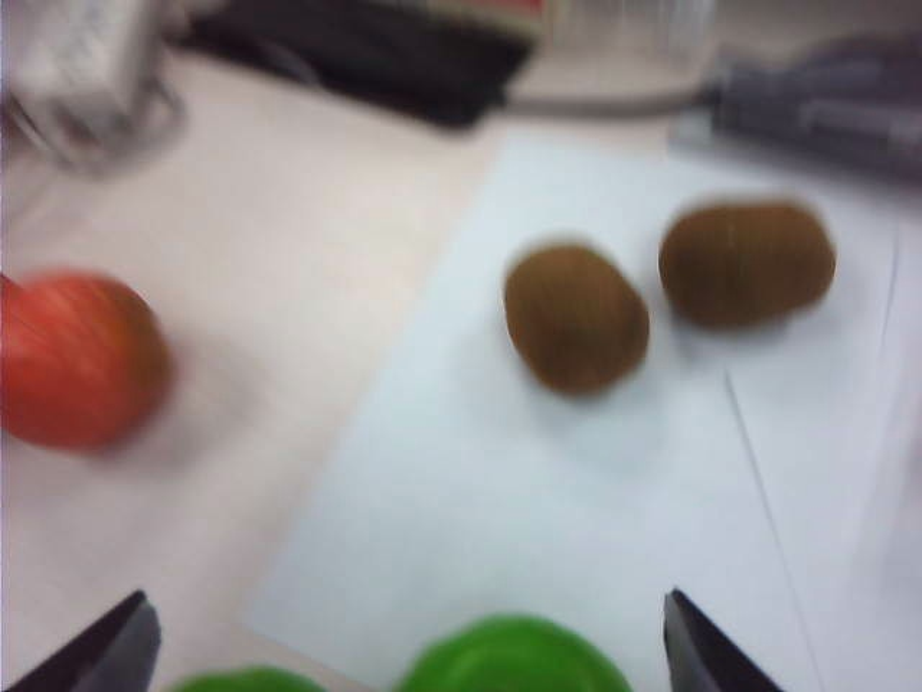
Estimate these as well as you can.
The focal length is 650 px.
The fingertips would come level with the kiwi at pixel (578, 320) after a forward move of 166 mm.
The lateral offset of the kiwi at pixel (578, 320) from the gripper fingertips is 49 mm to the right.
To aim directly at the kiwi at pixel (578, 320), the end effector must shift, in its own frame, down.
